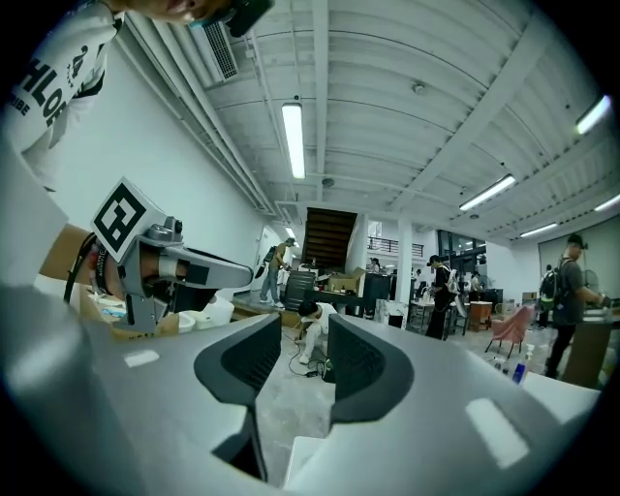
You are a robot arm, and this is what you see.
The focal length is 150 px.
Is point x=205, y=123 in front of point x=342, y=142, as seen from the camera?
A) Yes B) No
=> A
So which is further, point x=313, y=231 or point x=178, y=182?
A) point x=178, y=182 B) point x=313, y=231
=> B
Find the depth of point x=290, y=346.
A) 3.90m B) 2.70m C) 1.87m D) 1.29m
=> C
What's the range from the camera to point x=330, y=263?
A) 2.54m B) 4.33m
=> B
Now find how far point x=290, y=346 is from point x=342, y=142.
A) 1.41m B) 0.98m C) 2.93m D) 2.03m
=> C
What distance separates point x=318, y=247 from the camera?
A) 12.00m B) 8.53m C) 6.06m D) 4.30m
=> D
dist point x=318, y=247 to point x=178, y=182?
A) 2.40m B) 3.58m C) 1.60m
=> B
